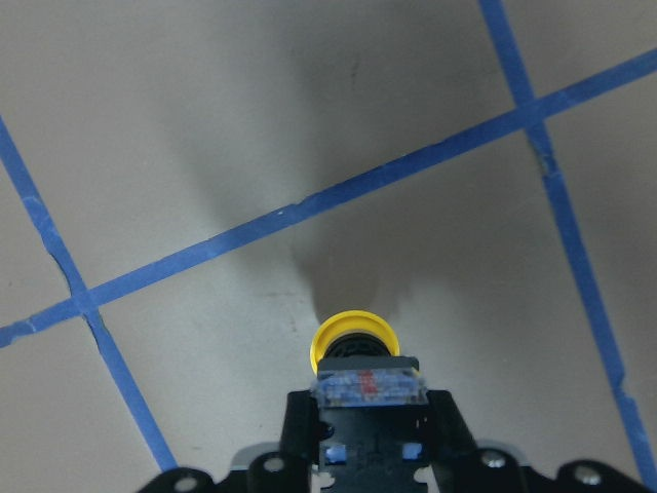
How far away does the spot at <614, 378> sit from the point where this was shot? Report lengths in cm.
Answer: Around 25.1 centimeters.
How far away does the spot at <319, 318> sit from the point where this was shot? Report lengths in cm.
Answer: About 24.6 centimeters from the camera.
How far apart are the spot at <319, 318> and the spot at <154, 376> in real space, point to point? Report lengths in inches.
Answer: That's roughly 3.7 inches.
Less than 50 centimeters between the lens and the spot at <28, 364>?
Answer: yes
